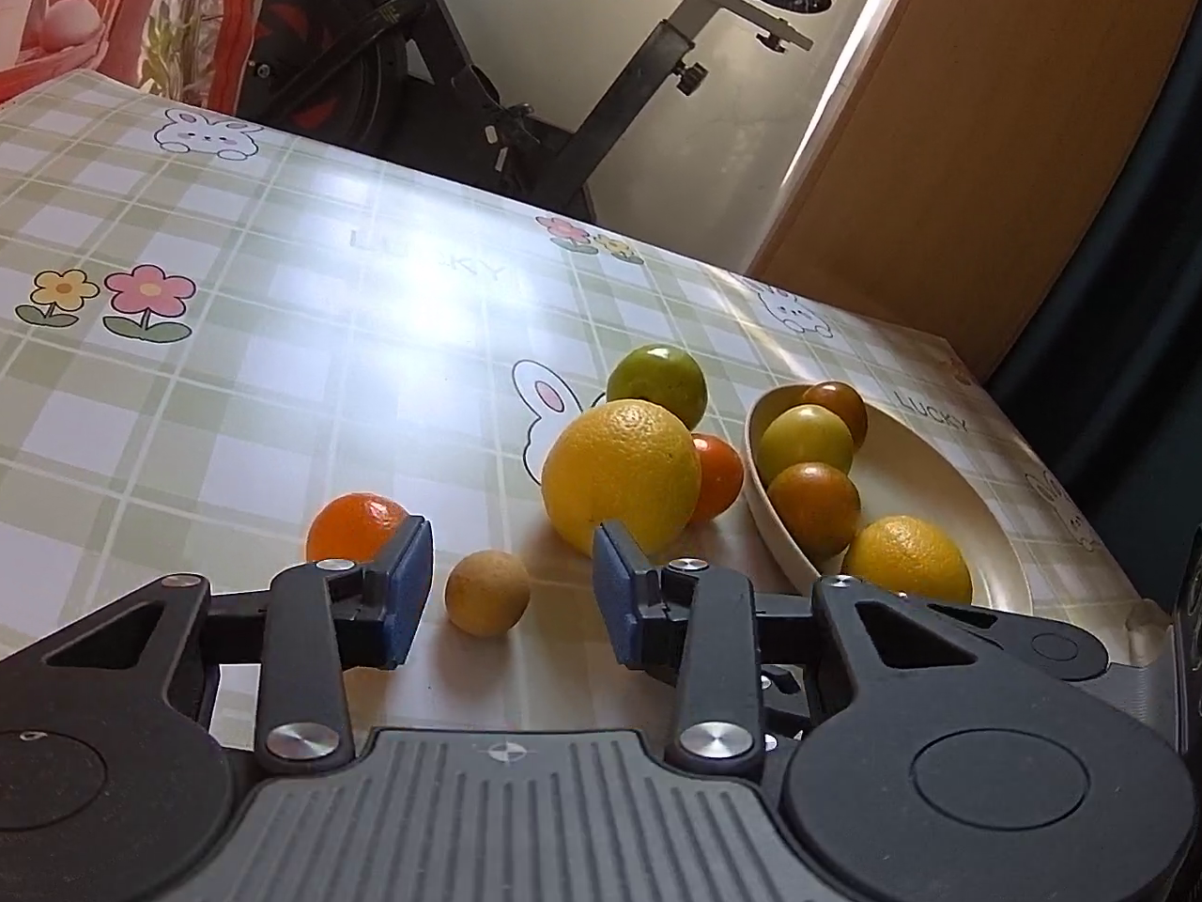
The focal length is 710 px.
Using a depth slice that isolates whichever of the green fruit seen at (661, 375) and the small yellow fruit seen at (488, 583) is nearer, would the slice exclude the small yellow fruit seen at (488, 583)?
no
If a flash went off at the camera, which object would its light reach first, the green fruit seen at (661, 375) or the small yellow fruit seen at (488, 583)?
the small yellow fruit
